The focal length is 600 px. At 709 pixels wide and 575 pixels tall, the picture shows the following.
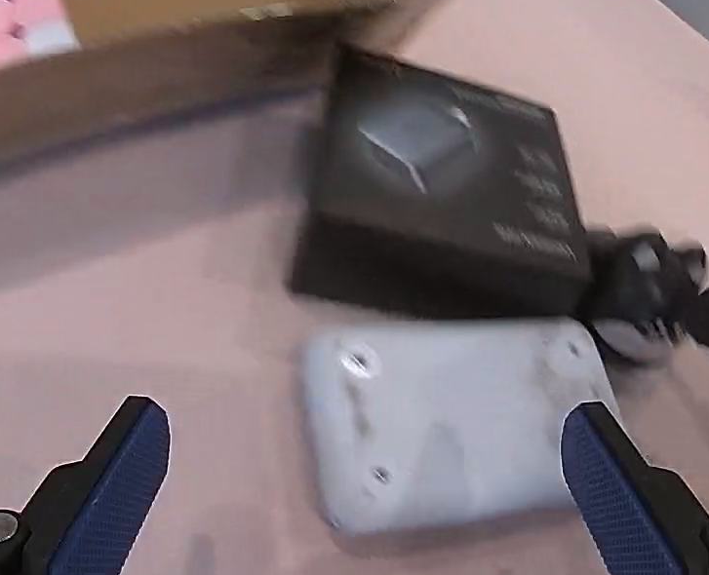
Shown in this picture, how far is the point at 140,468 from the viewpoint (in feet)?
0.328

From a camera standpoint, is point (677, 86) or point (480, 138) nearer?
point (480, 138)

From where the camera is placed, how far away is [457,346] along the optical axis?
0.206 m

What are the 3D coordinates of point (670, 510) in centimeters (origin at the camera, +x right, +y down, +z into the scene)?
(4.7, 3.4, 7.7)

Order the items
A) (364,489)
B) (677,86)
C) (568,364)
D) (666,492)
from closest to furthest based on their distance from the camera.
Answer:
(666,492) → (364,489) → (568,364) → (677,86)

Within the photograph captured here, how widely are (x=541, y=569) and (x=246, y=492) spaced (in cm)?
10.9

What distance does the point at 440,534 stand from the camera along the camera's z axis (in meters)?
0.193

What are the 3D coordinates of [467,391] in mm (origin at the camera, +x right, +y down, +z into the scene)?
(38, 35, 198)

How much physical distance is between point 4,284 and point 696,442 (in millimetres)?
303

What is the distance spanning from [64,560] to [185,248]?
0.561 ft

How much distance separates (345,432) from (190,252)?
0.318ft

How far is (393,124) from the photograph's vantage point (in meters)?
0.234

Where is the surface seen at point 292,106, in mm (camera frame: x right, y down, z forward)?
(-32, -91, 293)

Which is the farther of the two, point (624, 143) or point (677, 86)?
point (677, 86)

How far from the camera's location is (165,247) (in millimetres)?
228

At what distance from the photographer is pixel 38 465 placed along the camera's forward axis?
0.169 metres

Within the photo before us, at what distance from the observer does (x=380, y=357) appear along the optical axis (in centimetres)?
19.8

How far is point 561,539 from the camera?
202 millimetres

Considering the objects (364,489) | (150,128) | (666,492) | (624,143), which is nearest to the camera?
(666,492)

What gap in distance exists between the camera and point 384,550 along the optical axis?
0.186 meters

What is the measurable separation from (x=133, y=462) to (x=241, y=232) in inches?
6.12

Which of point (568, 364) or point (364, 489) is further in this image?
point (568, 364)

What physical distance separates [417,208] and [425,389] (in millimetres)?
65
